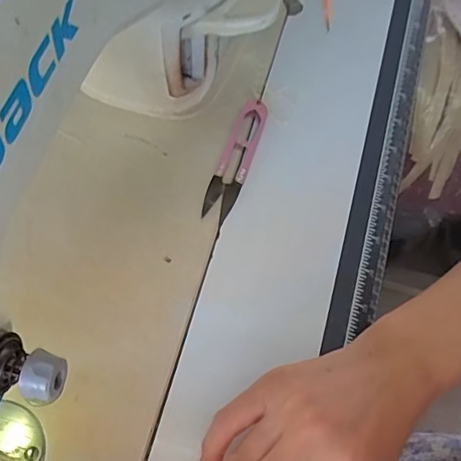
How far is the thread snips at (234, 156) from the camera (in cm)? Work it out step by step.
Opposite edges: (253, 100), (203, 218)
True span ≈ 9.0 cm
Apparent span = √((253 - 203)² + (218 - 100)²) = 128 px
Focal length ≈ 520 px
Distance = focal length × true span / apparent span = 520 × 9.0 / 128 = 36.6 cm
